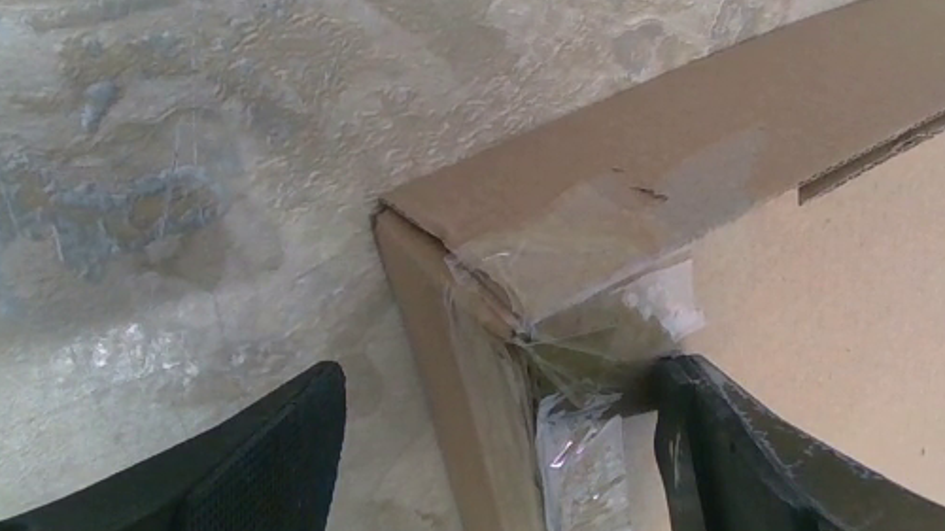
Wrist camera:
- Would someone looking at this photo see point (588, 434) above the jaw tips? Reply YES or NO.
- NO.
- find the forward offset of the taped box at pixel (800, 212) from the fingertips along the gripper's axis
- Measured along the approach axis, the fingertips are short of the taped box at pixel (800, 212) by 2.4 centimetres.
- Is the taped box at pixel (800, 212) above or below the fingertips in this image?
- In the image, the taped box at pixel (800, 212) is above the fingertips.
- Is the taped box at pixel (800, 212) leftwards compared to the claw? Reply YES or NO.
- NO
